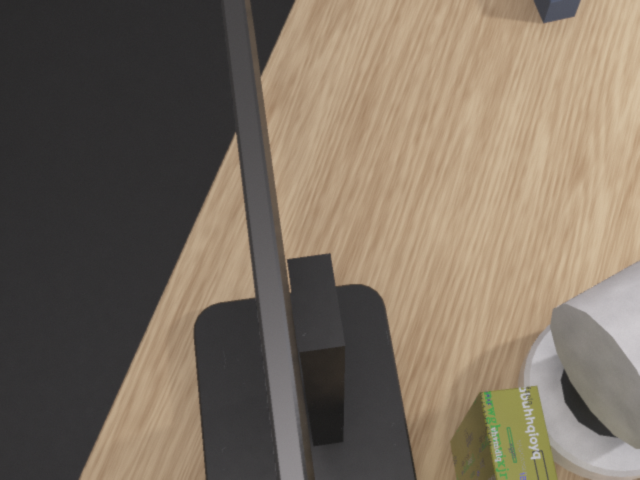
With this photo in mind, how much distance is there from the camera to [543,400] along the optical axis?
27.60 inches

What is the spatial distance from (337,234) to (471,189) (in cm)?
13.4

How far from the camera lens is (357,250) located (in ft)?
2.611

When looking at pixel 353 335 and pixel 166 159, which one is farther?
pixel 166 159

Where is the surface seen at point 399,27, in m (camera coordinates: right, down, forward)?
(0.082, -0.219, 0.896)

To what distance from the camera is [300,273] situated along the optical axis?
0.486 m

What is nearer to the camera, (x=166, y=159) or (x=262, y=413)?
(x=262, y=413)

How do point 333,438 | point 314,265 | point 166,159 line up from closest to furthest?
point 314,265 < point 333,438 < point 166,159

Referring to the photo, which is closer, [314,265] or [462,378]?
[314,265]

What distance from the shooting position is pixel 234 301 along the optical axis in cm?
76.8

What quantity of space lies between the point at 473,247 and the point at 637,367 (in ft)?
0.958

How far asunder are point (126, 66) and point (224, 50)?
190 millimetres

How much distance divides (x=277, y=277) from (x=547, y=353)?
1.684 ft

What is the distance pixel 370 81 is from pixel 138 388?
1.227ft

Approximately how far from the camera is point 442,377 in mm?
746

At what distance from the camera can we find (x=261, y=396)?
28.84 inches

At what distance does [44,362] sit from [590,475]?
3.274 feet

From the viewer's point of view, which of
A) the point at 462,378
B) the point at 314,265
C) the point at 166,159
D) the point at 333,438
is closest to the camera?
the point at 314,265

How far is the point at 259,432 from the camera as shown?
720mm

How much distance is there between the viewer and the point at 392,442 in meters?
0.715

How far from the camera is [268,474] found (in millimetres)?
706

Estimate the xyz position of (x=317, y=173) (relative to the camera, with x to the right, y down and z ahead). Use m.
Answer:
(-0.002, -0.063, 0.829)

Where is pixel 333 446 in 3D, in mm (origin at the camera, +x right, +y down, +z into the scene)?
(11, 170, 714)
